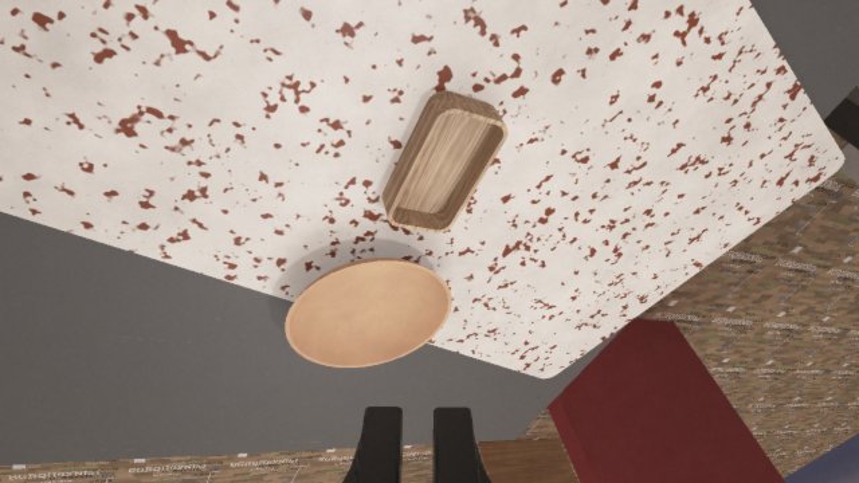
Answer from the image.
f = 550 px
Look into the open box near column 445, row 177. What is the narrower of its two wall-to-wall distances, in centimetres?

4.5 centimetres

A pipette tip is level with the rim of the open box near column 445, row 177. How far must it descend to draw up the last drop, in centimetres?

1.8 centimetres

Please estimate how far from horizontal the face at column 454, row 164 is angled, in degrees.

0°

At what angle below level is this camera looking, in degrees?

43°

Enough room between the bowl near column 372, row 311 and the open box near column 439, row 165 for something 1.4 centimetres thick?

yes

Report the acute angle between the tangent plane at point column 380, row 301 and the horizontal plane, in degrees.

0°

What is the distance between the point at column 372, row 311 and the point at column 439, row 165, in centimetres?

15.2 centimetres

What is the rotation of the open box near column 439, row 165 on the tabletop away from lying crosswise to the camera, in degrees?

64°

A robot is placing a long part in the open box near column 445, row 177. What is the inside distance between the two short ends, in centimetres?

8.9 centimetres

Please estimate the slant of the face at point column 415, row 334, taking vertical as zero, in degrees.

39°

